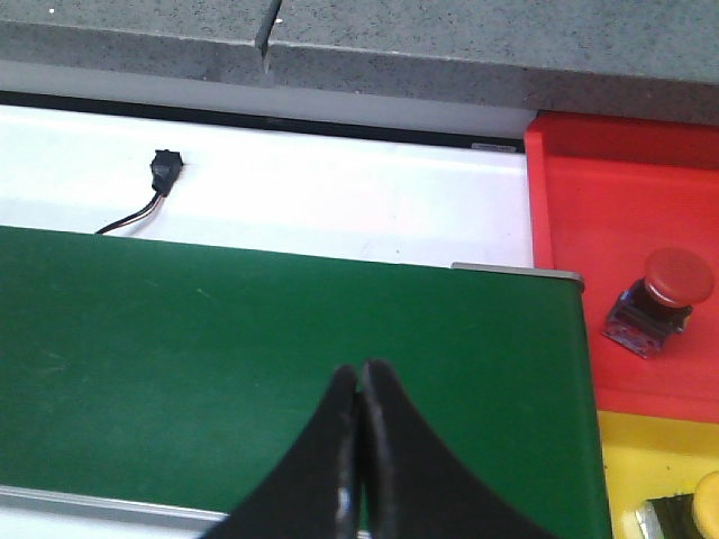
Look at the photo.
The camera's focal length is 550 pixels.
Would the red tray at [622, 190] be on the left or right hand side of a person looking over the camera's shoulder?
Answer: right
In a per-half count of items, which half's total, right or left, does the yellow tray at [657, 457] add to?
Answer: right
